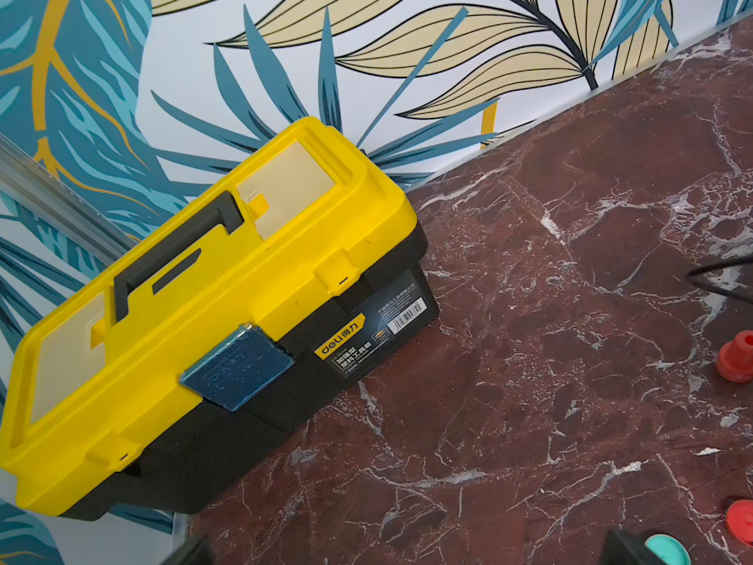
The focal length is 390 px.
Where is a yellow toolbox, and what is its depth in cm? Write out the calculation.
Position in the image: (211, 315)
Edges: (16, 498), (402, 192)
Size in the image = √((402 - 16)² + (498 - 192)²) = 493 px
Actual size ≈ 35.2 cm
Depth = focal length · actual size / size in the image = 390 · 35.2 / 493 = 27.8 cm
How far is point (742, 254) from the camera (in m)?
0.343
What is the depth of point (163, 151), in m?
0.476
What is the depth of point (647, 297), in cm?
35.5
